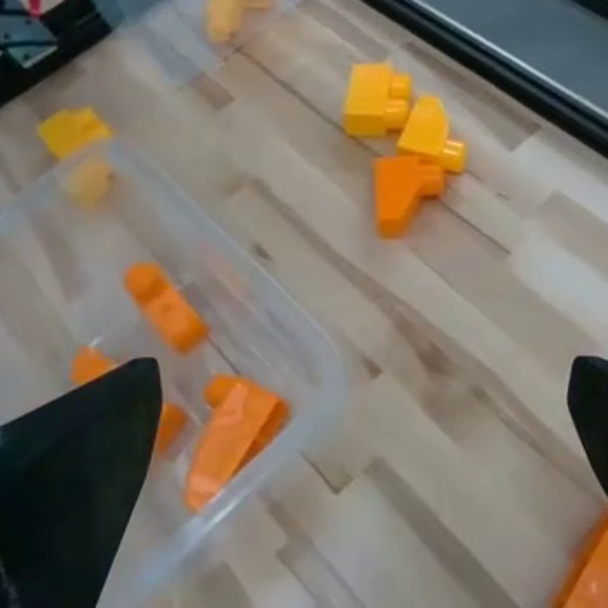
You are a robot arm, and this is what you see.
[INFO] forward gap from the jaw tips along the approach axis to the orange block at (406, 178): 15.1 inches
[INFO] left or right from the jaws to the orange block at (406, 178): right
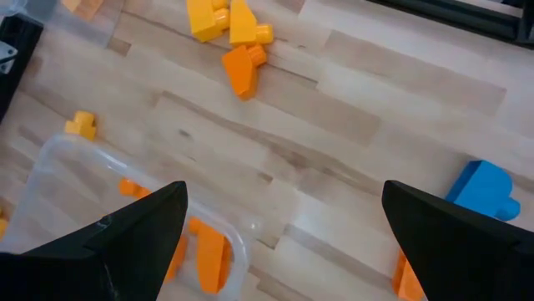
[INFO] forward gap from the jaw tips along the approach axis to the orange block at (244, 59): 11.5 inches
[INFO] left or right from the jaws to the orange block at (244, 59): left
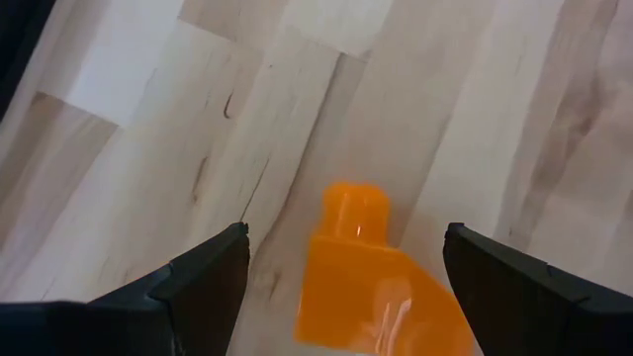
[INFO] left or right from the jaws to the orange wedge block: right
